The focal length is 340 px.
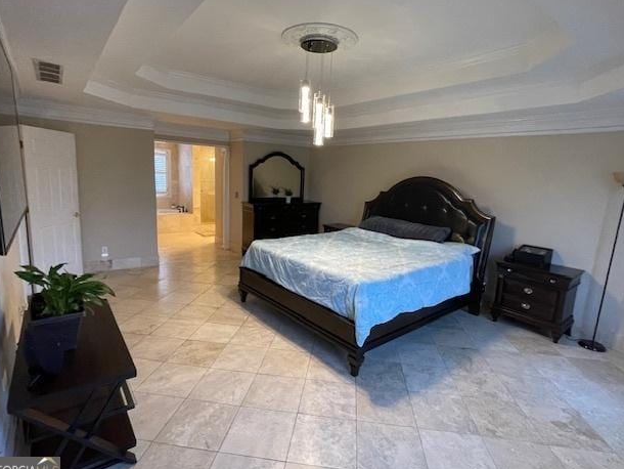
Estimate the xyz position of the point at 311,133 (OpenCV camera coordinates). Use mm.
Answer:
(-7, -1760, 5877)

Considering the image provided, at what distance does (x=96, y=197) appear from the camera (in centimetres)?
476

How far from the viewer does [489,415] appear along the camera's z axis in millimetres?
2241

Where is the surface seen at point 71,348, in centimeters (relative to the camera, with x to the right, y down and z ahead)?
(-124, 59, 173)

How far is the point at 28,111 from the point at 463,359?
555cm

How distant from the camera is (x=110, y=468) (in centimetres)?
177

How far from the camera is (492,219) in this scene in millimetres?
3868

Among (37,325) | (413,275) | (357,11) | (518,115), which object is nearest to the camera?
(37,325)

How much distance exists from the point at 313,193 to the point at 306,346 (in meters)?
4.01

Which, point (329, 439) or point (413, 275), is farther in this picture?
point (413, 275)

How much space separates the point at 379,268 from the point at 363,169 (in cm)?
299

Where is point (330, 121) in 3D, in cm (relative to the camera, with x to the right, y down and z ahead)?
(17, -102, 304)

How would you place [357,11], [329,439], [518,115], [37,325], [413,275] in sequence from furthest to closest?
1. [518,115]
2. [413,275]
3. [357,11]
4. [329,439]
5. [37,325]

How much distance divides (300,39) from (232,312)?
9.13 feet

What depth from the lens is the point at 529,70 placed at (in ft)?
9.36

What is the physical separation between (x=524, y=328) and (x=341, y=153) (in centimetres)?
386

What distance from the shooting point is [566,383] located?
8.60 feet

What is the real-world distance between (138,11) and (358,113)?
3.29 meters

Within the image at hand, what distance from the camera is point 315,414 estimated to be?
2.21 metres

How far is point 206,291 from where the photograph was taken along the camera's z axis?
439 cm

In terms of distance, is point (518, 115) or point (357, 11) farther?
point (518, 115)

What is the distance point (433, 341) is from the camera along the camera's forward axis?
327cm

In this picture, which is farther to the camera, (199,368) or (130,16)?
(199,368)
